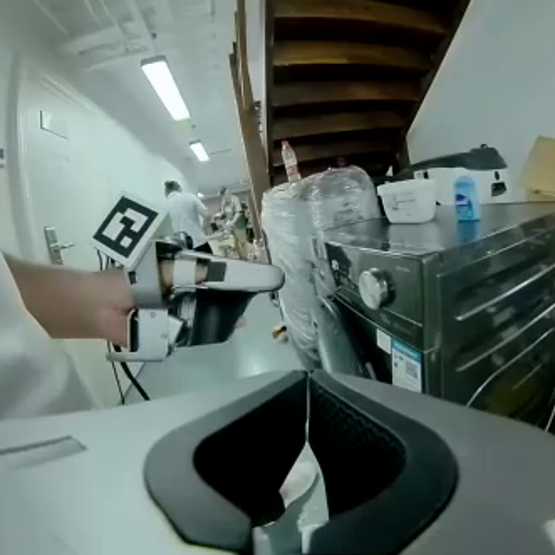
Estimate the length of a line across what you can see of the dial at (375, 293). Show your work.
Physical size ≈ 6.9 cm
Edges: (375, 269), (375, 311)
Size in pixels = 311 - 269 = 42 px
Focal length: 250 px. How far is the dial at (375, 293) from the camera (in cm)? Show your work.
Distance = focal length · physical size / size in pixels = 250 · 6.9 / 42 = 41.1 cm
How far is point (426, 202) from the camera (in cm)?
57.9
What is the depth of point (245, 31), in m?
1.377
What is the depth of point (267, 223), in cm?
146.6
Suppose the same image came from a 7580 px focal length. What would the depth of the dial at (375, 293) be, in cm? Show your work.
Distance = focal length · physical size / size in pixels = 7580 · 6.9 / 42 = 1245.3 cm
